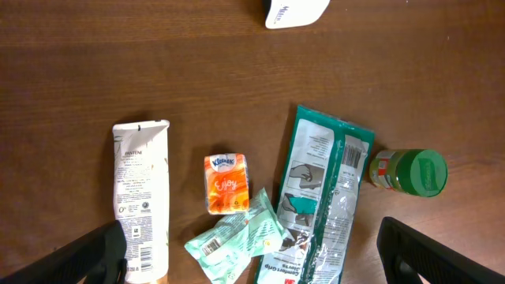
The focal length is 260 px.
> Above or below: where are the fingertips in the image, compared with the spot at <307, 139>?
In the image, the fingertips are below the spot at <307, 139>.
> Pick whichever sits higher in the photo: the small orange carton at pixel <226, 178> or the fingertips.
The small orange carton at pixel <226, 178> is higher in the photo.
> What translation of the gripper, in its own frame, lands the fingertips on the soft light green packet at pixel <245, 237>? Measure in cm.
Go 1.0 cm to the left, 18.3 cm down and 17.2 cm forward.
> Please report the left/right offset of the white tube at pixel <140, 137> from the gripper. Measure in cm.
Close to 13.6 cm to the left.
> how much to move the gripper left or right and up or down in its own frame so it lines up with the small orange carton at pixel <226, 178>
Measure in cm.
The sideways and vertical offset from the gripper's axis to the small orange carton at pixel <226, 178> is 3.4 cm to the left and 11.5 cm down.
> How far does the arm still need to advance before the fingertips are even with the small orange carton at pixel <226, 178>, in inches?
8.1 in from the fingertips.
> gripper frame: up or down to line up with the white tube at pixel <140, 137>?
To aim directly at the white tube at pixel <140, 137>, the end effector must shift, in its own frame, down.
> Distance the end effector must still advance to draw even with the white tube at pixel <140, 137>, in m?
That'd be 0.210 m.
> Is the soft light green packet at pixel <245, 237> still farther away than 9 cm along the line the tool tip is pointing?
Yes
